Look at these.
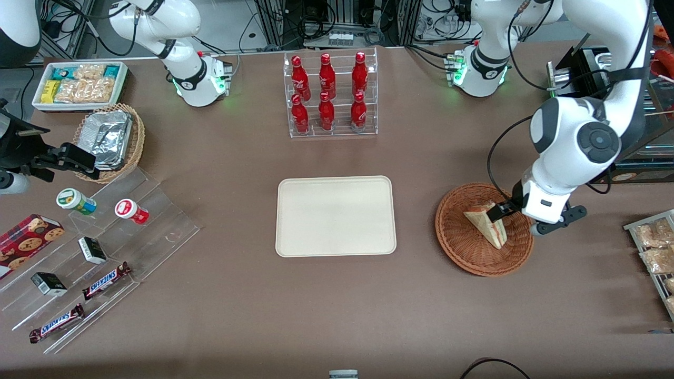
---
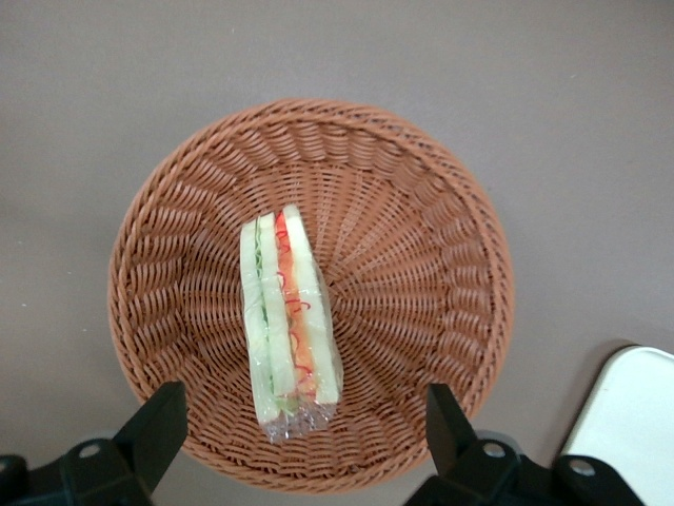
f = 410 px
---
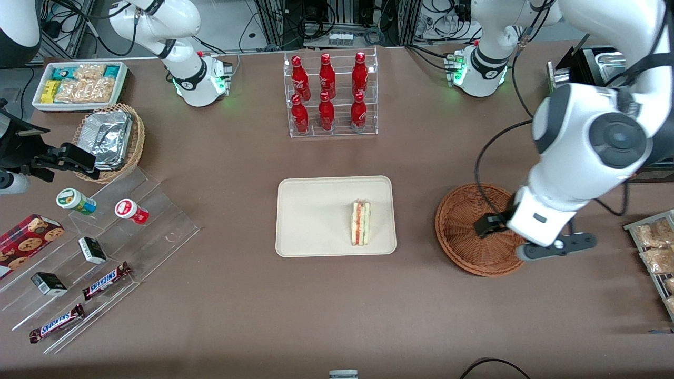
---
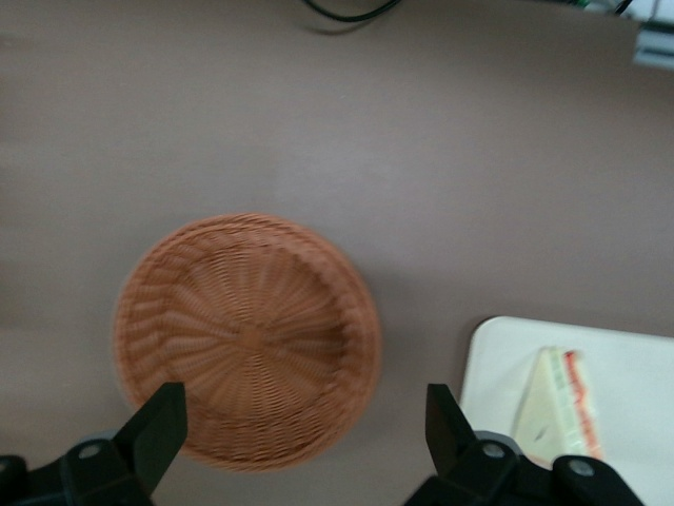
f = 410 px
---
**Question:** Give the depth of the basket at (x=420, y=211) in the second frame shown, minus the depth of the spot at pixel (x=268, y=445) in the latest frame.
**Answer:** -5.8 inches

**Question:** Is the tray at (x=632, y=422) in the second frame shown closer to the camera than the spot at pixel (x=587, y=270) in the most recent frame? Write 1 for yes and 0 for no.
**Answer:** 1

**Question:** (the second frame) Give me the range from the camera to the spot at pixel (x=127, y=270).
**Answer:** 11.4 inches

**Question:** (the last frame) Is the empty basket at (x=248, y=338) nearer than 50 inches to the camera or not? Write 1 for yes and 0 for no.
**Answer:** 1

